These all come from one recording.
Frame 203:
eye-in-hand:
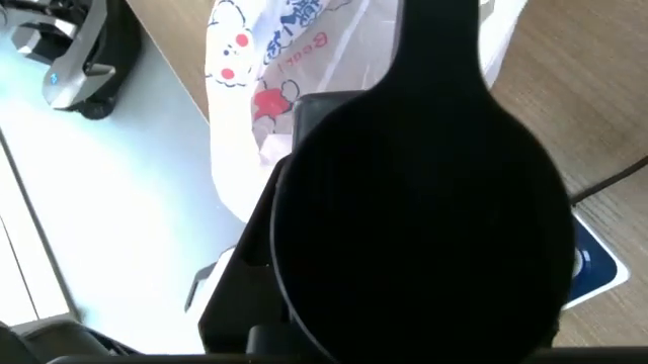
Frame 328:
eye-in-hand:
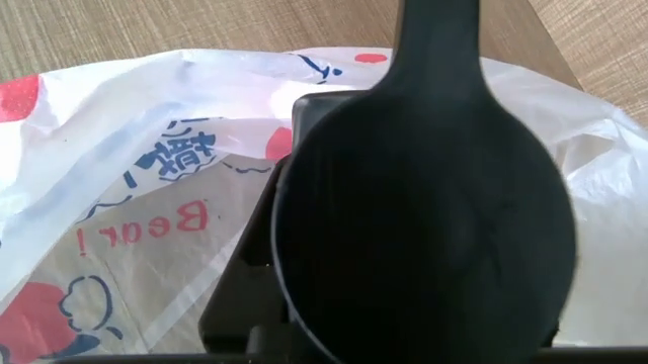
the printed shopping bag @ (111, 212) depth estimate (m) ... 0.169
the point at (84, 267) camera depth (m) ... 0.163
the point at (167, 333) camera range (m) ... 0.164
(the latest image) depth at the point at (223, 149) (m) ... 0.177
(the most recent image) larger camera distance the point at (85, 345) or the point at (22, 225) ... point at (85, 345)
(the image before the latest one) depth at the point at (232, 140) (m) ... 0.299
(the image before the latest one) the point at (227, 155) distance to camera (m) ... 0.297
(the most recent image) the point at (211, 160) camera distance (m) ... 0.180
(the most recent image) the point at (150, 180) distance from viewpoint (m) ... 0.171
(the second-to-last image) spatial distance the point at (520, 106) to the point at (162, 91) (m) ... 1.333
